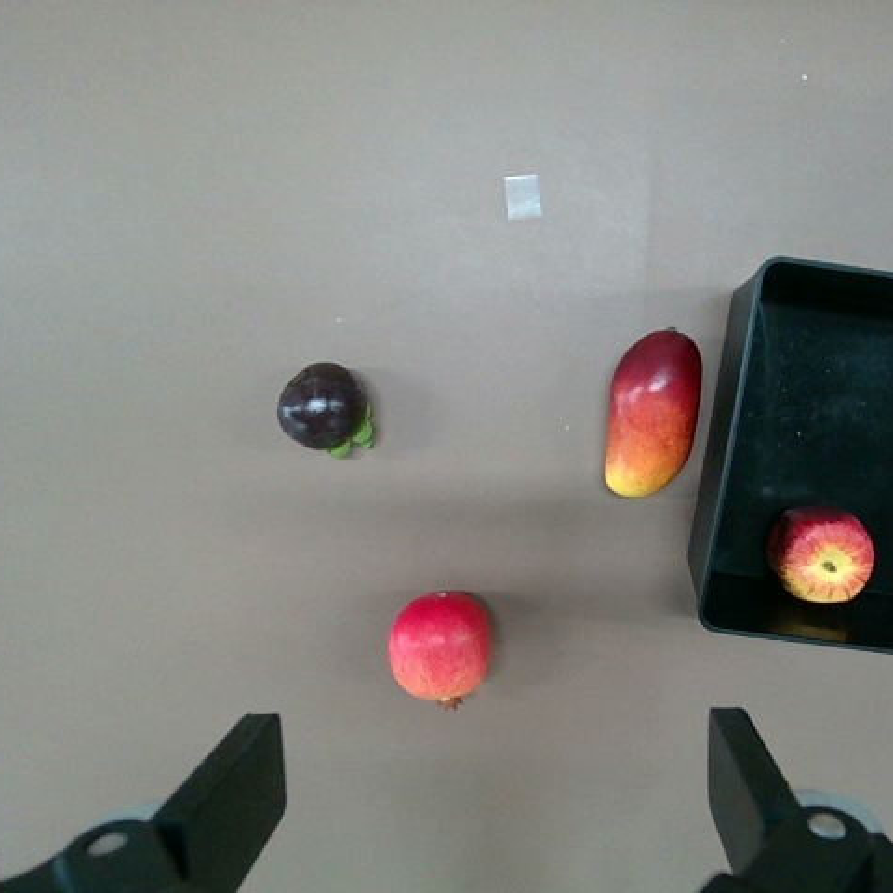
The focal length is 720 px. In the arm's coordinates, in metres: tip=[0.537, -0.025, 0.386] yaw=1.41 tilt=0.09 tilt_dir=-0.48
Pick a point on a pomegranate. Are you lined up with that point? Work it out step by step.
Pomegranate: at (441, 648)
Where the gripper would land: (546, 447)
Offset right in the image ≈ -0.075 m
Offset up in the image ≈ -0.132 m
Image right, in the arm's axes = (cos(yaw), sin(yaw)) = (cos(1.41), sin(1.41)) = (0.160, 0.987)
Image up, in the arm's axes = (-sin(yaw), cos(yaw)) = (-0.987, 0.160)
Move = offset right × image right + offset up × image up = -0.075 × (0.160, 0.987) + (-0.132) × (-0.987, 0.160) = (0.118, -0.095) m
Goal = tip + move = (0.537, -0.025) + (0.118, -0.095) = (0.655, -0.120) m
Length of the move = √(0.118² + (-0.095)²) = 0.151 m
Lined up (within 0.02 m)? 0.151 ≥ 0.02, so no
